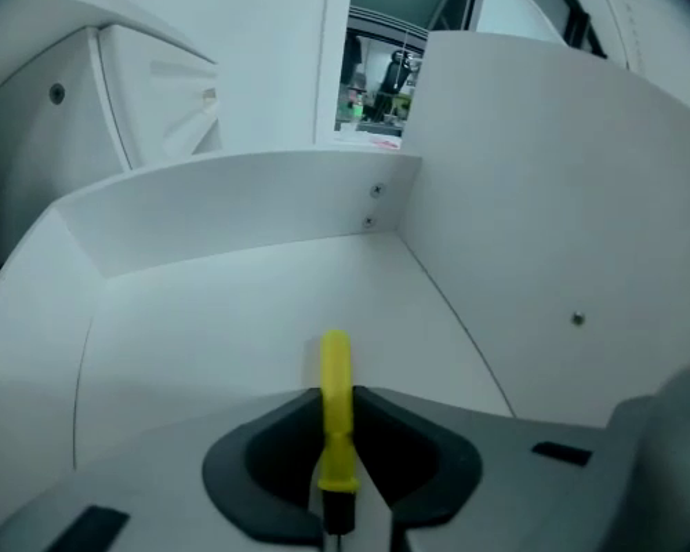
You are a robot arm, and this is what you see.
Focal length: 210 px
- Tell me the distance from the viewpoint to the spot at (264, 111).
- About 716 millimeters.
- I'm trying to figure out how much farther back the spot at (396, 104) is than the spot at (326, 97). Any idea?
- About 404 millimeters.
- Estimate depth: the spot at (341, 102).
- About 1034 millimeters.
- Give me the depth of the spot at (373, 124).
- About 1169 millimeters.
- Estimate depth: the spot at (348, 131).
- About 1033 millimeters.
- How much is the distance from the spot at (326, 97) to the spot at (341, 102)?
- About 360 millimeters.
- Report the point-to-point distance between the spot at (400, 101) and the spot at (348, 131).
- About 525 millimeters.
